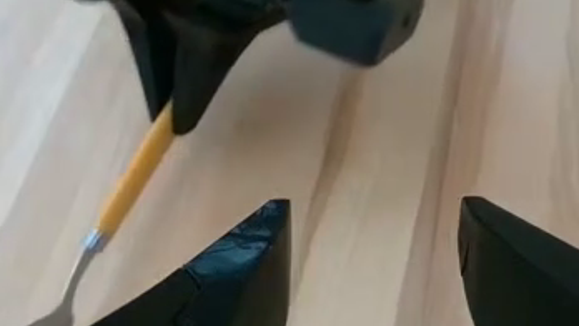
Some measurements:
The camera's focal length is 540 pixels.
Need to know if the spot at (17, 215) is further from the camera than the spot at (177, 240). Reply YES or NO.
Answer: YES
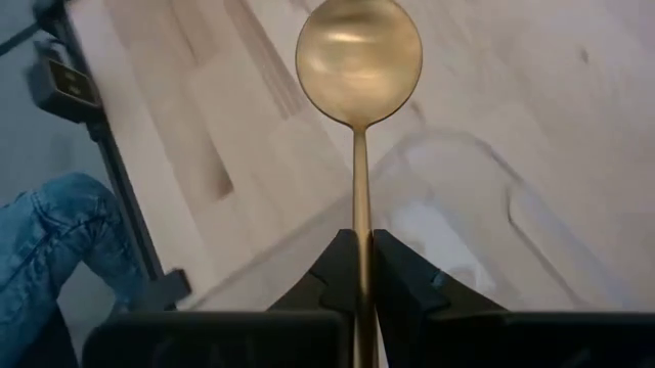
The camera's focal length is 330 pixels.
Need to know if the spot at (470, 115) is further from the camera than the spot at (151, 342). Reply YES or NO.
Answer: YES
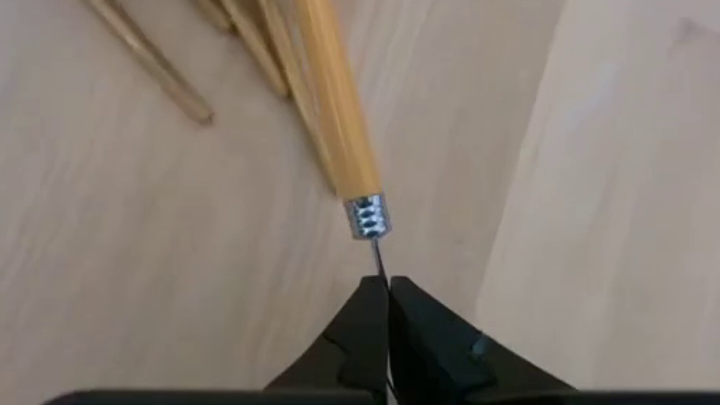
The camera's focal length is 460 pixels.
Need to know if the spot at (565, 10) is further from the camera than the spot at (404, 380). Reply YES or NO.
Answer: YES
